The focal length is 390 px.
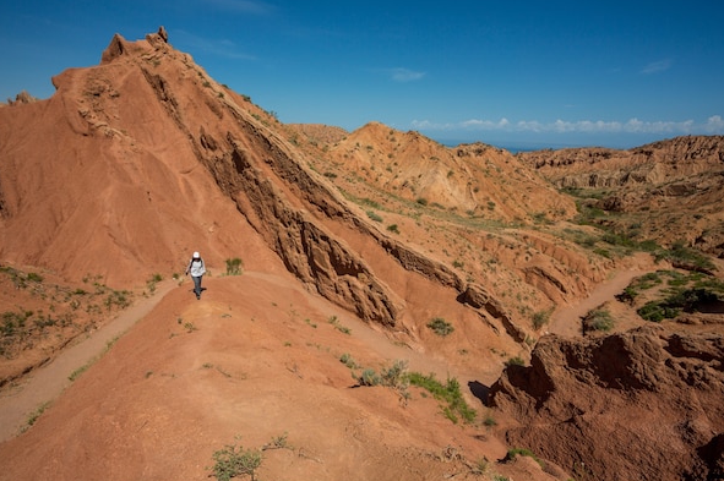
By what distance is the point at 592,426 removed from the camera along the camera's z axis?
10.1 m

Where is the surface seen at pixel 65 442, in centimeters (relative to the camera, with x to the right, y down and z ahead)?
(-538, 367, 696)

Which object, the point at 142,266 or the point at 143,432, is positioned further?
the point at 142,266

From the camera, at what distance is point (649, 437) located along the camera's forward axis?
29.5 ft

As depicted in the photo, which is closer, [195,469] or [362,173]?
[195,469]

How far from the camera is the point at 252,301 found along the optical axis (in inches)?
564

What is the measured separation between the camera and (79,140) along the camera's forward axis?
19680mm

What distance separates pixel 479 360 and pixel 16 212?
22284mm

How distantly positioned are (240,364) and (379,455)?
4.20m

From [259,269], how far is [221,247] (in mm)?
2285

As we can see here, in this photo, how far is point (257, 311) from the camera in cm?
1368

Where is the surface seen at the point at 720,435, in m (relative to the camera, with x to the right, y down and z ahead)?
(7.49, 4.07, 8.07)

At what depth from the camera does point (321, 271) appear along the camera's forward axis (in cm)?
1888

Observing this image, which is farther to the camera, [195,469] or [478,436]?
[478,436]

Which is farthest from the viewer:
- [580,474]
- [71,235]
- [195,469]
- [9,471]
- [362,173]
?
[362,173]

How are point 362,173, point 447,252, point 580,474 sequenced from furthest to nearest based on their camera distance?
point 362,173, point 447,252, point 580,474

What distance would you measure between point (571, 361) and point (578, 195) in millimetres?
66865

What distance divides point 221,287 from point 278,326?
261cm

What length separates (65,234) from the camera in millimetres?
17201

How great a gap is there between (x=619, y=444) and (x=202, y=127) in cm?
2266

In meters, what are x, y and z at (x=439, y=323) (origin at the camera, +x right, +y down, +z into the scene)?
(3.55, 3.84, 17.77)

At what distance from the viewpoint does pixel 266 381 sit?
8.98 metres

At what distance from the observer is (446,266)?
1888 centimetres
